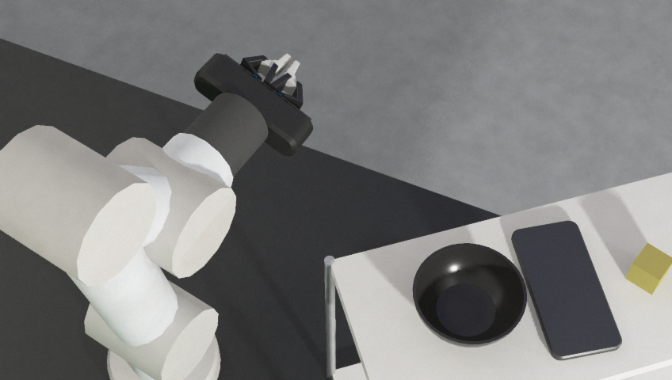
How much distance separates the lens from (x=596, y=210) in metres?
1.082

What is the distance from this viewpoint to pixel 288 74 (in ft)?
3.809

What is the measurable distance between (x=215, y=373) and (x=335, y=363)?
147 millimetres

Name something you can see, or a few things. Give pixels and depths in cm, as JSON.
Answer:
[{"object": "block", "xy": [649, 268], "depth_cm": 101.0}, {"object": "phone", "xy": [566, 290], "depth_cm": 102.1}]

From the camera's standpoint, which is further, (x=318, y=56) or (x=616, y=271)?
(x=318, y=56)

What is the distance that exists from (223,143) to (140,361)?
0.272 meters

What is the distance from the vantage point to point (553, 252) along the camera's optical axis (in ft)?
3.430

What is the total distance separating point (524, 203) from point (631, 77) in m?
0.513

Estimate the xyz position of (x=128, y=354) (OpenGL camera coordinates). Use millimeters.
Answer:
(-231, -184, -1163)

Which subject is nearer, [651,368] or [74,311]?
[651,368]

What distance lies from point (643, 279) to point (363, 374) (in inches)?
15.56

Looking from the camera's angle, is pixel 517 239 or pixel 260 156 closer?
pixel 517 239

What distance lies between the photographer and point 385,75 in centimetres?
276.3

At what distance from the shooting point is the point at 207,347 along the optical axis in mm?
1229

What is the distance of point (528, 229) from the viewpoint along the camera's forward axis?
1.061m

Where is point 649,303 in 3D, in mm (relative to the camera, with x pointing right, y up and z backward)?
(308, -112, -1022)

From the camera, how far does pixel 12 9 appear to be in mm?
2898

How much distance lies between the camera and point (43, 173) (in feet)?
2.893
